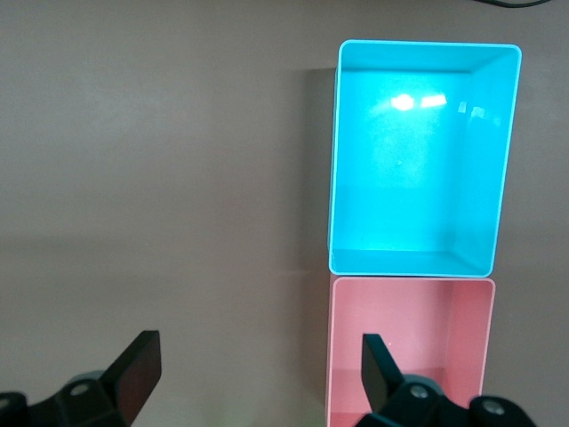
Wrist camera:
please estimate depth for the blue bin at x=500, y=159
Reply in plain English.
The distance between the lens and the blue bin at x=500, y=159 is 0.476m.
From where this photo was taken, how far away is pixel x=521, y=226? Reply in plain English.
The distance between the lens and pixel x=521, y=226 is 0.587m.
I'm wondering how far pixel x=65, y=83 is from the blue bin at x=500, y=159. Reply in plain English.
The estimated distance from pixel x=65, y=83 to the blue bin at x=500, y=159 is 0.672m.
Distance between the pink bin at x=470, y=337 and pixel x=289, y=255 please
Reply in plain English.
The vector from the pink bin at x=470, y=337 to pixel x=289, y=255 has a length of 0.324m.
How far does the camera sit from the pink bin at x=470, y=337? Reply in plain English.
The distance from the camera to the pink bin at x=470, y=337 is 0.554m.
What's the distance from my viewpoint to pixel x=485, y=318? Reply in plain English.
From the viewpoint of this photo, pixel x=485, y=318 is 0.516m away.
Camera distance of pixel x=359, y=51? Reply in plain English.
From where the picture was taken, pixel x=359, y=51 is about 0.469m away.
